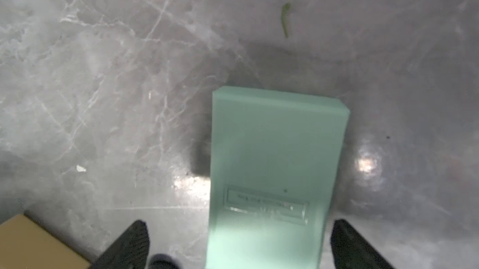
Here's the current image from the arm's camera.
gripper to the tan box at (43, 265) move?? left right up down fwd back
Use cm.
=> left: 11.0, down: 4.8, forward: 1.5
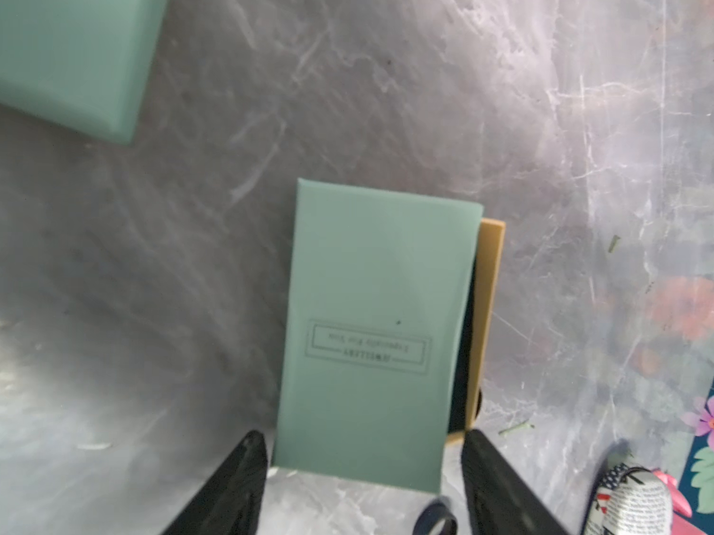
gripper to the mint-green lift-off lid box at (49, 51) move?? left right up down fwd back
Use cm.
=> left: 4.8, up: 9.4, back: 0.6
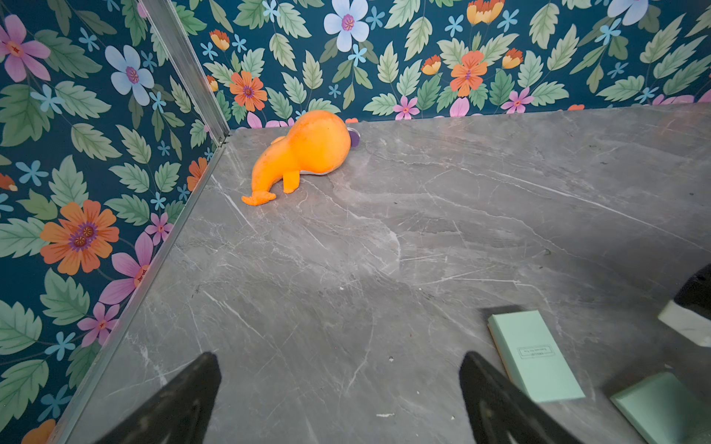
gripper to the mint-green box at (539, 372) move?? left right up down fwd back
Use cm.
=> right: 19.4, down: 14.8, forward: 9.6
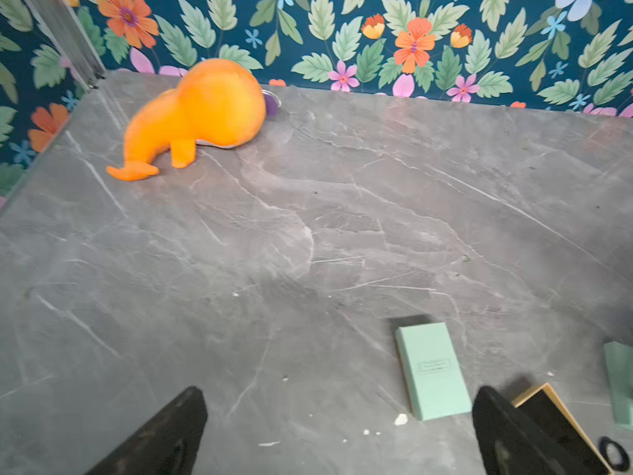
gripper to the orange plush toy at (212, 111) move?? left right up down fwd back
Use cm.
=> left: 17.3, up: 6.6, forward: 34.0
